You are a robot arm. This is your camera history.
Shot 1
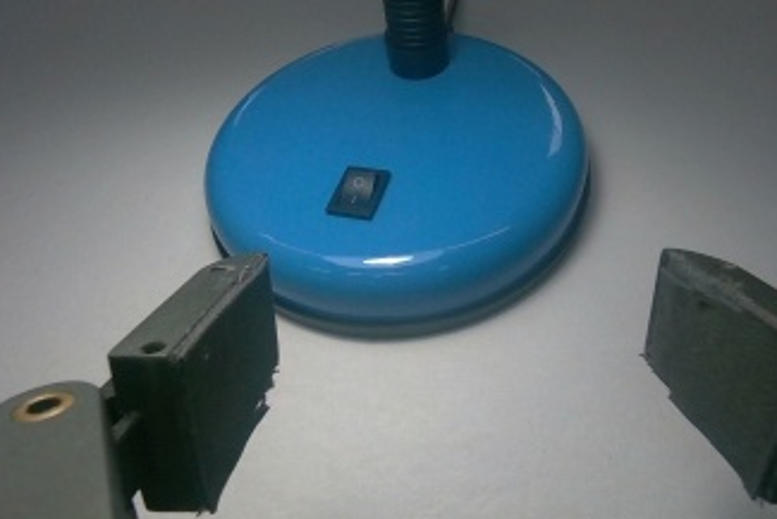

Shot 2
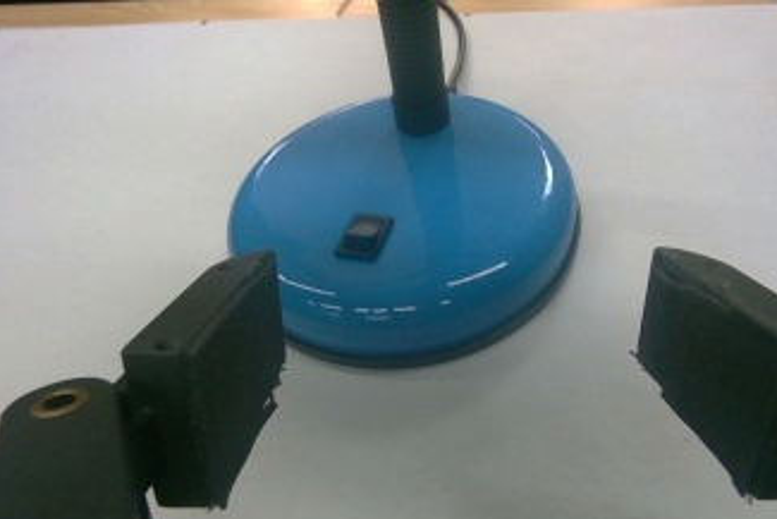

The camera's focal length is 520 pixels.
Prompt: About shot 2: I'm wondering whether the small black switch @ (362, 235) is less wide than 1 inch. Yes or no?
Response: Yes

